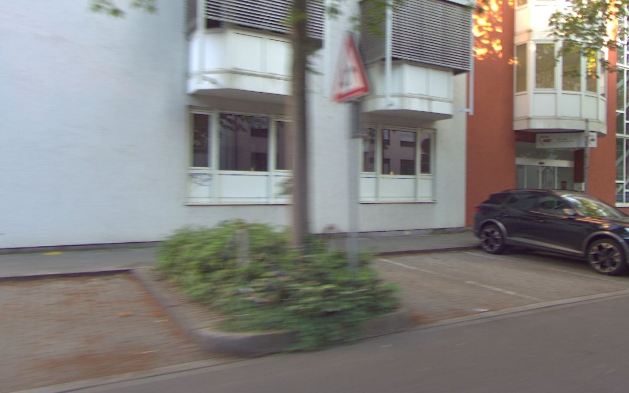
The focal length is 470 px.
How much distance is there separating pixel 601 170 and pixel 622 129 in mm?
5770

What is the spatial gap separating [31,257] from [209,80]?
14.9 feet

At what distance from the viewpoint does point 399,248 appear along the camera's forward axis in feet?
34.7

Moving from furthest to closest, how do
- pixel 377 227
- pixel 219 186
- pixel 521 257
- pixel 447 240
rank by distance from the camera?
pixel 377 227, pixel 447 240, pixel 219 186, pixel 521 257

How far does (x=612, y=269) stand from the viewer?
8.90m

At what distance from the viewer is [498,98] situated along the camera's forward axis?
52.0 ft

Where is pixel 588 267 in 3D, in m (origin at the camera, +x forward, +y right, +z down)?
(9.26, 5.38, 1.34)

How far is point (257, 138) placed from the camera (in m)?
14.6

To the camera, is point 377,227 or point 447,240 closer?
point 447,240

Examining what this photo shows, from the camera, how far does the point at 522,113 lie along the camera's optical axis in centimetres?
1583

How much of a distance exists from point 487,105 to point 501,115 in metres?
0.71

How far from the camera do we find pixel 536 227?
1011 cm

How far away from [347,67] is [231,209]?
20.8ft

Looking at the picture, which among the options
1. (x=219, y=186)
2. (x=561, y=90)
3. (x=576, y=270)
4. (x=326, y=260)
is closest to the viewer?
(x=326, y=260)

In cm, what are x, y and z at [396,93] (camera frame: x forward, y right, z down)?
(1202, 210, -254)

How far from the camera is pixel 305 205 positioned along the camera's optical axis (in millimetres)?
5492

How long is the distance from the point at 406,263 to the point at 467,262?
130 cm

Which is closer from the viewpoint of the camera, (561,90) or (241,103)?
(241,103)

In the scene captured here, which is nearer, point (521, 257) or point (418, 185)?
point (521, 257)

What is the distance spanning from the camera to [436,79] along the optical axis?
1260cm

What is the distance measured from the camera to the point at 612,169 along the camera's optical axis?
20.9m

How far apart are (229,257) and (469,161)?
38.3 ft

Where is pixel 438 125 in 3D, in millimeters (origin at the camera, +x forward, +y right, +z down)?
(14234, 3770, -2089)
